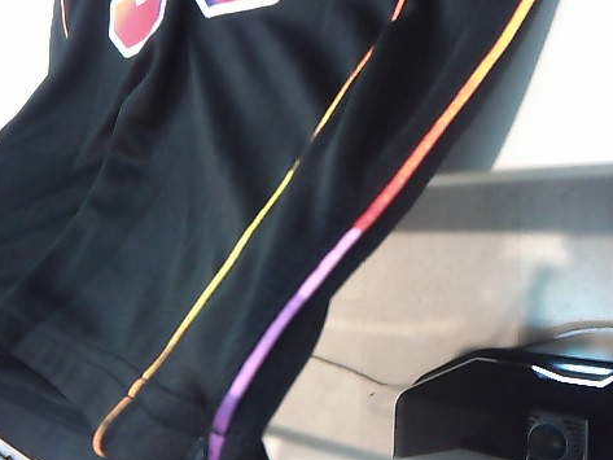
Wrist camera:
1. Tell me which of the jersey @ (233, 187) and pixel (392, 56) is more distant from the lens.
In this photo, of the jersey @ (233, 187) and pixel (392, 56), the more distant one is the jersey @ (233, 187).
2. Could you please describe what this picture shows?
A black garment with colourful stripes along its edges hangs or lies in front of a pale surface, with a black device-like object in the lower right corner.
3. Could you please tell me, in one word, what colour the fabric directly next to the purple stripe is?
Black
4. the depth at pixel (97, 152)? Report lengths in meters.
In this image, the depth of pixel (97, 152) is roughly 0.420 metres.
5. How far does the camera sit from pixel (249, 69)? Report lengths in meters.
Relative to the camera, pixel (249, 69) sits at a depth of 0.320 metres.
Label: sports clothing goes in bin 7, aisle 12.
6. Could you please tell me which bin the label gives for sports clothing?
The label says sports clothing goes in bin 7.
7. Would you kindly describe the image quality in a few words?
Slightly soft, with bright, washed-out areas
